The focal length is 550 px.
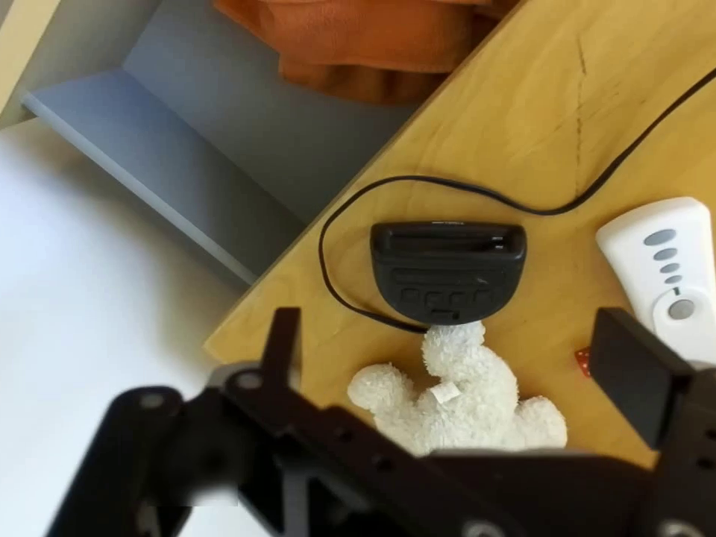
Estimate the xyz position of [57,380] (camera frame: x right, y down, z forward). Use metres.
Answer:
(-0.234, 0.087, 0.416)

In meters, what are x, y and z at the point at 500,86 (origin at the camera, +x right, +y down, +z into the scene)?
(0.085, -0.109, 0.333)

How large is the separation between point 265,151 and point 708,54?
411 millimetres

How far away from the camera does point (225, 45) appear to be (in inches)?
21.72

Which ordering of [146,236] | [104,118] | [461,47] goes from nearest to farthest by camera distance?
1. [461,47]
2. [104,118]
3. [146,236]

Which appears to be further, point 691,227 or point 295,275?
point 295,275

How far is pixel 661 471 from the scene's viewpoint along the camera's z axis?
8.2 cm

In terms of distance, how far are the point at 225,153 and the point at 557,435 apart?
432 mm

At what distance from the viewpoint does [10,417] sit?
383mm

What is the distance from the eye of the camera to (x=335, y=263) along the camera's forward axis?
1.303ft

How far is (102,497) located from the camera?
0.082 meters

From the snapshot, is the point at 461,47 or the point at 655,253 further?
the point at 461,47

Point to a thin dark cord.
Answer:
(414, 179)

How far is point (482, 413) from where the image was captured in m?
0.373

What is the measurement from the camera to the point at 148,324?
49.0 centimetres

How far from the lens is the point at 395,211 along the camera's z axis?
0.374m

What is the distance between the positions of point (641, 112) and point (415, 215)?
14.7cm

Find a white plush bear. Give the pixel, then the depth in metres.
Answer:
(455, 403), 0.376 metres

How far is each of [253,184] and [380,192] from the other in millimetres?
271

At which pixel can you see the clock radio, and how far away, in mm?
(448,260), 339 mm
